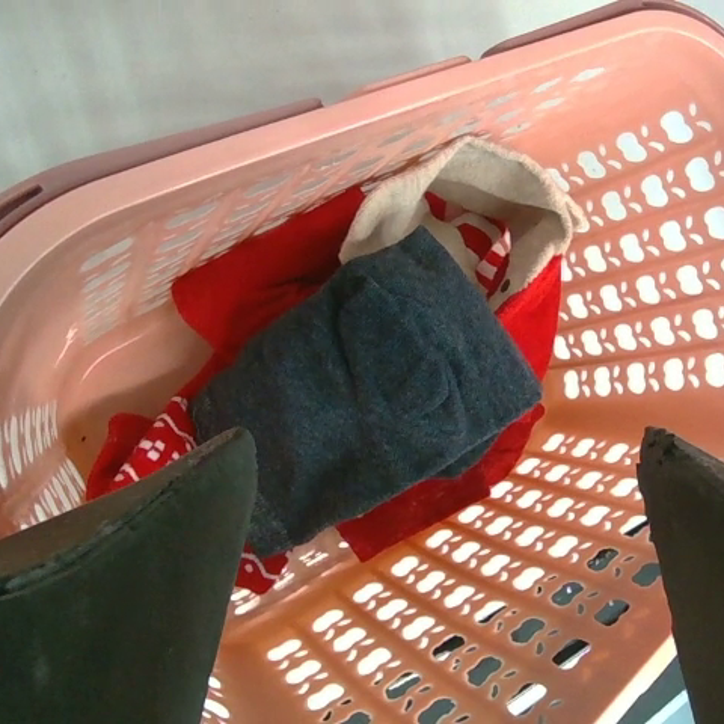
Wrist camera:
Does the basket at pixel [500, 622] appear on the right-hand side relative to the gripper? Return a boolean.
True
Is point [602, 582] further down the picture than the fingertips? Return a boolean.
True
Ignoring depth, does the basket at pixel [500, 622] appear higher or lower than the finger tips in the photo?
Lower
